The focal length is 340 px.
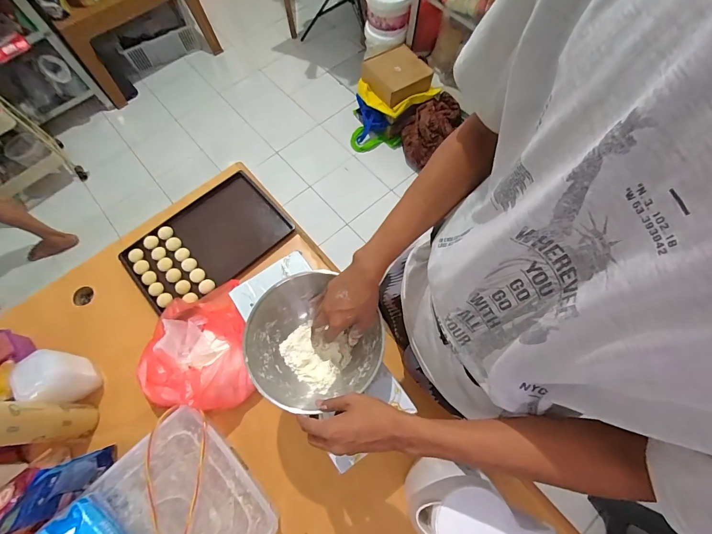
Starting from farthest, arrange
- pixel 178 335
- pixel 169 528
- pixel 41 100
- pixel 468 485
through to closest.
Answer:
pixel 41 100 > pixel 178 335 > pixel 169 528 > pixel 468 485

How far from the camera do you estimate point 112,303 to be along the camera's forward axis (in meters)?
0.808

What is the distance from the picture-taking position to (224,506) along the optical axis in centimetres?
58.7

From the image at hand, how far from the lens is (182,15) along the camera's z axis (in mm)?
2219

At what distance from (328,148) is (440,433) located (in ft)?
6.260

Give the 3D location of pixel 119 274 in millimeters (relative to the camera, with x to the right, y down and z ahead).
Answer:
(-563, 19, 816)

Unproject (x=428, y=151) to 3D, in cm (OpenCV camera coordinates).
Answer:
(36.6, -58.4, 172.9)

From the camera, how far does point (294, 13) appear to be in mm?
2366

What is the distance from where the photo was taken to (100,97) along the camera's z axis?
6.851 feet

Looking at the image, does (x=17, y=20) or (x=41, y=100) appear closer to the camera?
(x=17, y=20)

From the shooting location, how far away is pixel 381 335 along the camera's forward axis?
54.7 centimetres

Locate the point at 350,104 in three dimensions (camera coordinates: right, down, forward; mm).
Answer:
(-30, -969, 2040)

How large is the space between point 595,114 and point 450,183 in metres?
0.237

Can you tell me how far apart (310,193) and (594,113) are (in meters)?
1.643

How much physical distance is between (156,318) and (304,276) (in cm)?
42.3

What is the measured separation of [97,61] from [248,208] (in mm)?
1900

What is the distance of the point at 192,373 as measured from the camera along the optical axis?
65.9cm

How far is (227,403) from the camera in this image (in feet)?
2.197

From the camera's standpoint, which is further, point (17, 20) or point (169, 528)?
point (17, 20)

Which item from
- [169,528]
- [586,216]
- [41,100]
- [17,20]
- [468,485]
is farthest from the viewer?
[41,100]

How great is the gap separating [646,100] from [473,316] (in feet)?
0.858

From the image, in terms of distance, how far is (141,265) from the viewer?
83.0cm
